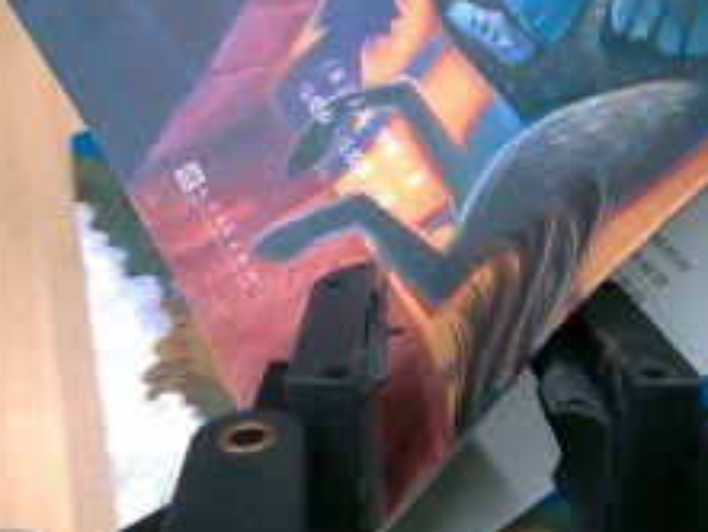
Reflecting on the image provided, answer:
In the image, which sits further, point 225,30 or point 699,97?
point 225,30

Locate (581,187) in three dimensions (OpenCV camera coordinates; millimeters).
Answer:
(31, -11, 94)

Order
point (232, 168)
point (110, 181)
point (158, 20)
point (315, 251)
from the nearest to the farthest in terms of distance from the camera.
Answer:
point (315, 251) < point (232, 168) < point (158, 20) < point (110, 181)

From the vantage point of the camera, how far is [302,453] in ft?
0.22

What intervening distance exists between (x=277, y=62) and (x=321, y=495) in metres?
0.10

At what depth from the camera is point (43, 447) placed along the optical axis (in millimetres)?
173

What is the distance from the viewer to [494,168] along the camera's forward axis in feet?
0.34

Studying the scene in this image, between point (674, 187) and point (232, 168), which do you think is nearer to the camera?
point (674, 187)

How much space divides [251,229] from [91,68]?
66 mm

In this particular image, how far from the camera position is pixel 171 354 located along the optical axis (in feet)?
0.47

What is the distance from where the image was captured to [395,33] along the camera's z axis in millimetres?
129

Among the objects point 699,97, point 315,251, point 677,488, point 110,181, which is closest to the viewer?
point 677,488

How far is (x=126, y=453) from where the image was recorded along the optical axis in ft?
0.43

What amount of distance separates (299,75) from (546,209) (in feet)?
0.22

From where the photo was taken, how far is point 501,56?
11.3cm

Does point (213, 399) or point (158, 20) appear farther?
point (158, 20)

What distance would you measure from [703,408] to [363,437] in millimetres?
36

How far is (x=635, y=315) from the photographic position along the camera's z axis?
0.09 m

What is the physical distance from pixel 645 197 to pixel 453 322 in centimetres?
3.0

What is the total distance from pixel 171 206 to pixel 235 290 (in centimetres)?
2.9

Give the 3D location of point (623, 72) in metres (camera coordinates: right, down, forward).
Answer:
(0.038, -0.028, 0.097)

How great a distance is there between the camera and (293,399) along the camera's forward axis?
71 millimetres

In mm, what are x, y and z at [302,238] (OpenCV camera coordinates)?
(-9, -5, 122)
